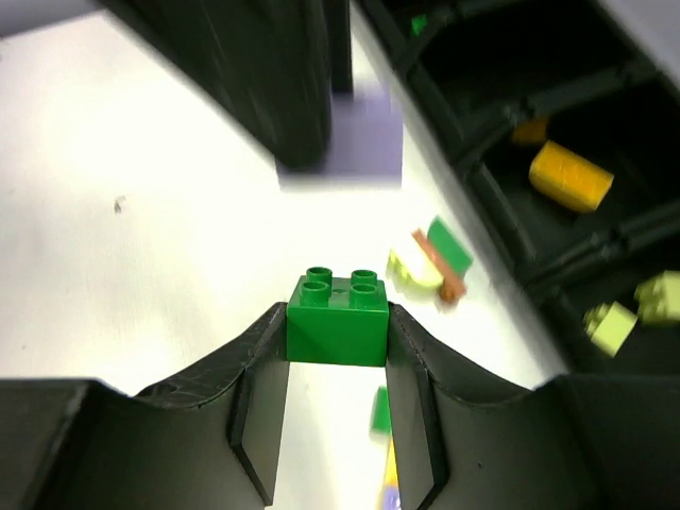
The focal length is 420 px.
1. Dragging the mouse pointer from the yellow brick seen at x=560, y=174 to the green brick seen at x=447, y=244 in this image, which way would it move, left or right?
left
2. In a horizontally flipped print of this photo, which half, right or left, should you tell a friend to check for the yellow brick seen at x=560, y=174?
left
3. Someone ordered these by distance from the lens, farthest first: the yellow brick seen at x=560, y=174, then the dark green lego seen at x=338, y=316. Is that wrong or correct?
correct
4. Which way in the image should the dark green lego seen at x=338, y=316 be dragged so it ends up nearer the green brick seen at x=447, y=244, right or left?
right
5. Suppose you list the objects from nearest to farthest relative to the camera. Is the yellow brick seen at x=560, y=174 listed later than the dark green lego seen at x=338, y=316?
yes
